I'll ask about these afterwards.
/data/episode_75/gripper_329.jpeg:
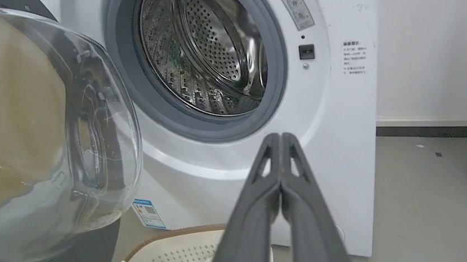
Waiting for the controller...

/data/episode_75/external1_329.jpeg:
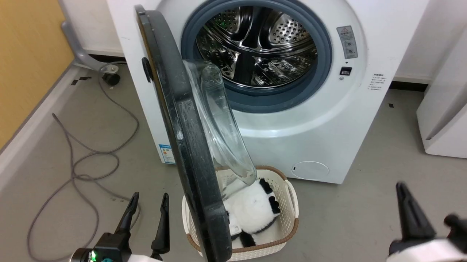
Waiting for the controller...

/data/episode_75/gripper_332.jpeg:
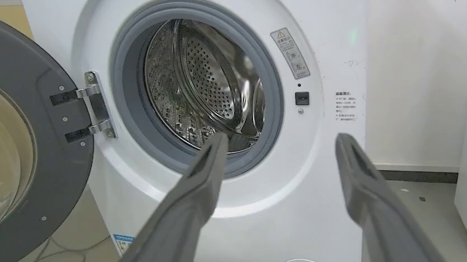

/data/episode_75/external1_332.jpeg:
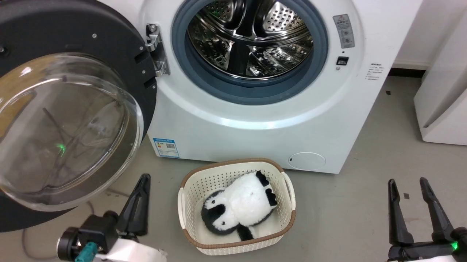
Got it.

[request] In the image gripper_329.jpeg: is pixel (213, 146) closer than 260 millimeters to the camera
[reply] Nope
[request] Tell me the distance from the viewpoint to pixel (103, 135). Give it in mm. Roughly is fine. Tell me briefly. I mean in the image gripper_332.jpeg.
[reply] About 621 millimeters.
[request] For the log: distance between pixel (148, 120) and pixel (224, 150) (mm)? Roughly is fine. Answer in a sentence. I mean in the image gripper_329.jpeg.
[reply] That's roughly 169 millimeters.
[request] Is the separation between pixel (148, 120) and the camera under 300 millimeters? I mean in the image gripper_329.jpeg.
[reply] Nope
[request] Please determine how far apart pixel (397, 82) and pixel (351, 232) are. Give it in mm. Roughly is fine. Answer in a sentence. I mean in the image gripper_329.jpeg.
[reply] I'd say 542 millimeters.
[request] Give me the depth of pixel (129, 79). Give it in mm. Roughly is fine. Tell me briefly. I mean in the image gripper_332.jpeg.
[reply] Maybe 569 millimeters.
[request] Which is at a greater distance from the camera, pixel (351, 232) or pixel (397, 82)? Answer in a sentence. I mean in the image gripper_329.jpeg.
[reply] Pixel (397, 82) is deeper.
